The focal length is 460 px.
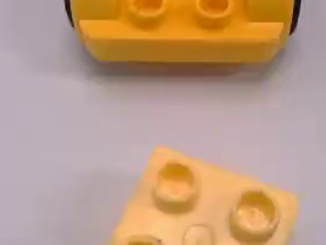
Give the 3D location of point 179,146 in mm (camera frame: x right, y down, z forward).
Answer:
(4, 6, 120)

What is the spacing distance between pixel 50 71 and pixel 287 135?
69 mm

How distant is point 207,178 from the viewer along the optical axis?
9.3cm

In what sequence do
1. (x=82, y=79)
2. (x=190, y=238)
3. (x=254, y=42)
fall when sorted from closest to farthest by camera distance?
(x=190, y=238), (x=254, y=42), (x=82, y=79)

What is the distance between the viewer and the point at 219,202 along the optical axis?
0.09 meters

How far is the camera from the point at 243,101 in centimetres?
12.6

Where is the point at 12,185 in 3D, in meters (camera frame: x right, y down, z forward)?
(-0.037, 0.016, 0.117)

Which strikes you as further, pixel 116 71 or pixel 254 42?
pixel 116 71

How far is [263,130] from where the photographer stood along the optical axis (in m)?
0.12

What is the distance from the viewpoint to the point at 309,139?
11.9 cm

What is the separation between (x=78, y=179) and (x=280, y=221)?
0.174ft

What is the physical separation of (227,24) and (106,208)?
5.3 centimetres

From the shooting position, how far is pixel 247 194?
0.09 m

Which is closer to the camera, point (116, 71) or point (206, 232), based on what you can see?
point (206, 232)

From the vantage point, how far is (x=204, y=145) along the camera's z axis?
0.393 ft

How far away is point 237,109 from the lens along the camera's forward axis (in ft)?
0.41

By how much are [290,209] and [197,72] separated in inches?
2.15

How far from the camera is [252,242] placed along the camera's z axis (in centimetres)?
8.6

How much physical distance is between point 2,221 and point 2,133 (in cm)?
2.4

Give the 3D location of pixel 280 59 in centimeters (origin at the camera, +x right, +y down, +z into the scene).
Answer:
(3.4, -1.8, 13.2)

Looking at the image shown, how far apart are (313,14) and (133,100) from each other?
63mm

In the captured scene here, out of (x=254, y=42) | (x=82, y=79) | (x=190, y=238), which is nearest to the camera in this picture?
(x=190, y=238)
